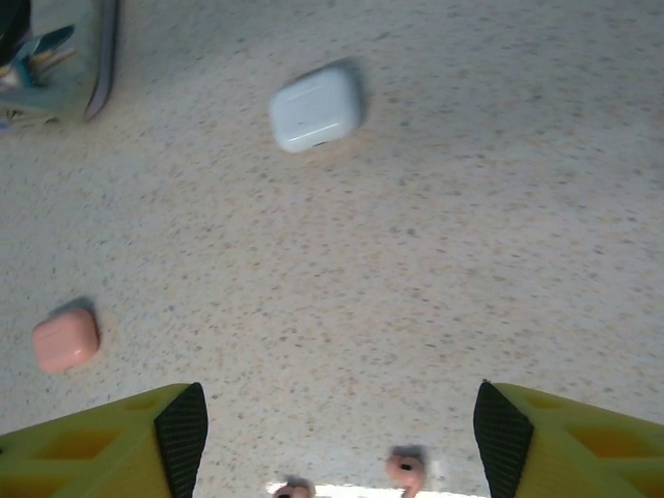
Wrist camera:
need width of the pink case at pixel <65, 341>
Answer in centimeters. 5.4 centimeters
